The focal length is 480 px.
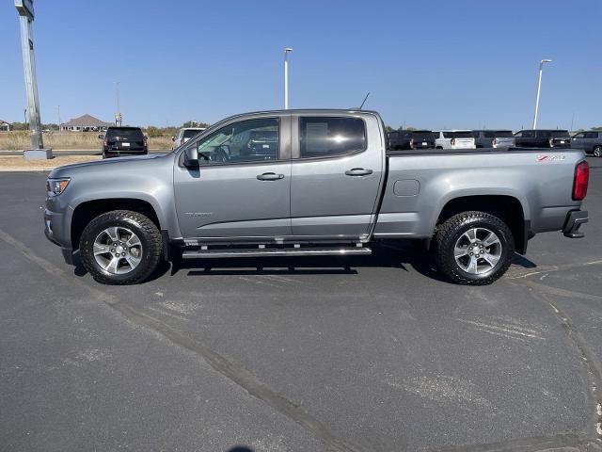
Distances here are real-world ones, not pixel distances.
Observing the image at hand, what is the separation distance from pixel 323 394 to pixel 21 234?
22.5 ft

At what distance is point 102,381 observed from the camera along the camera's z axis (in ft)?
10.8

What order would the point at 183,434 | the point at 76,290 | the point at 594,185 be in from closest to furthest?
the point at 183,434 < the point at 76,290 < the point at 594,185

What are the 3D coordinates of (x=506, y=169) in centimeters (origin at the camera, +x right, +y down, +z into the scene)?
(219, -60, 508)

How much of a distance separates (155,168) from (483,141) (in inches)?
1120

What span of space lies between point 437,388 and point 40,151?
25.9 m

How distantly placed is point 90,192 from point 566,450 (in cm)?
472

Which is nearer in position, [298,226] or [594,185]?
[298,226]

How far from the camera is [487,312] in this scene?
4570 mm

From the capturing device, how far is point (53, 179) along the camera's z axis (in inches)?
206

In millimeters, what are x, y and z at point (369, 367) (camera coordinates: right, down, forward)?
(502, 1042, 3510)

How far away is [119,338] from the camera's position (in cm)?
399

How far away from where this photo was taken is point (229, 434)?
274 centimetres

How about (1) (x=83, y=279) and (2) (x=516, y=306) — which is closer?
(2) (x=516, y=306)

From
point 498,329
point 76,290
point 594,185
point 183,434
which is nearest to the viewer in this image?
point 183,434

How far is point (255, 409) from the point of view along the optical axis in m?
2.99

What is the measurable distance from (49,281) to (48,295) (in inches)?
21.4

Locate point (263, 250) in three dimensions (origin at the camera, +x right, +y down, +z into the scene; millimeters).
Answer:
(-399, 268, 5121)

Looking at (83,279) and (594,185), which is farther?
(594,185)

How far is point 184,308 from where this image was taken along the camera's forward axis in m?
4.64

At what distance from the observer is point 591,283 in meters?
5.43

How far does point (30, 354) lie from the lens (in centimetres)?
370

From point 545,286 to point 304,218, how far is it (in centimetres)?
280
